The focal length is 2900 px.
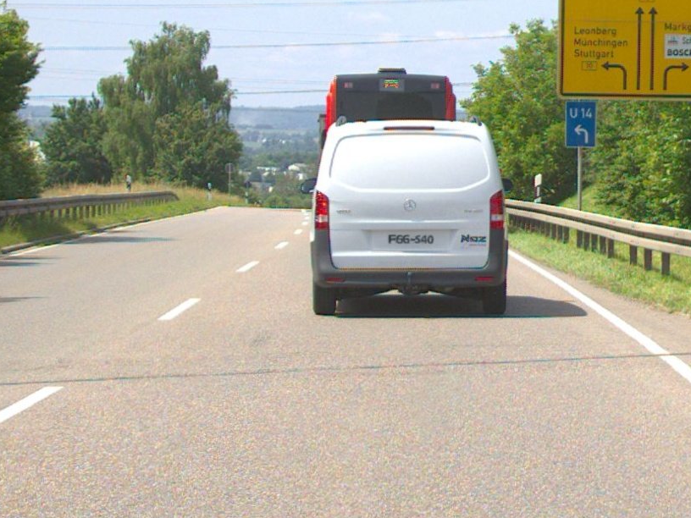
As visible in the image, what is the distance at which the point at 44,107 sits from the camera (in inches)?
3160

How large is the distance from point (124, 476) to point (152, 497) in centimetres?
92

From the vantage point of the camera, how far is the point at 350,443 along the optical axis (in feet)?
50.5

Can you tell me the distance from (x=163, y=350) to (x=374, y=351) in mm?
1668

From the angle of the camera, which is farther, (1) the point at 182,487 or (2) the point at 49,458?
(2) the point at 49,458

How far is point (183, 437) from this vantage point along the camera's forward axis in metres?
15.8

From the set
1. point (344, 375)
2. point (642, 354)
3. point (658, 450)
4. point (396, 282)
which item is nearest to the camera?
point (658, 450)

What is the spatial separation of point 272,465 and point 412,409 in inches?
127

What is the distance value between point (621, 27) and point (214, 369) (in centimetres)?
3631

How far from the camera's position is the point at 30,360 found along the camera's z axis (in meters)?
21.8

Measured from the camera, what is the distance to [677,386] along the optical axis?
1917 centimetres

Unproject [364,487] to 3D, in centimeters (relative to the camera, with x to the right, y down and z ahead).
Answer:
(9, 104, 1335)

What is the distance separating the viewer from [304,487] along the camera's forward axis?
529 inches

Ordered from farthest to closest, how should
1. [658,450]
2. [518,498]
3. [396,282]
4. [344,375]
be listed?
[396,282] > [344,375] > [658,450] > [518,498]

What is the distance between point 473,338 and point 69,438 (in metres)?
8.79

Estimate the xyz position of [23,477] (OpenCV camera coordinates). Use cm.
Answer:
(-152, 103, 1386)

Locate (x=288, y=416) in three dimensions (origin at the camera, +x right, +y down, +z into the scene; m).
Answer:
(-0.33, 0.91, 17.08)

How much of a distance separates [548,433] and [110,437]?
93.9 inches

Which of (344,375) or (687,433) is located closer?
(687,433)

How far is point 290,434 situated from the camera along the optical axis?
625 inches

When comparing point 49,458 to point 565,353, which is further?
point 565,353

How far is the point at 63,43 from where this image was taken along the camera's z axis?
79.2 meters

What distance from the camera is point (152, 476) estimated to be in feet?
45.4
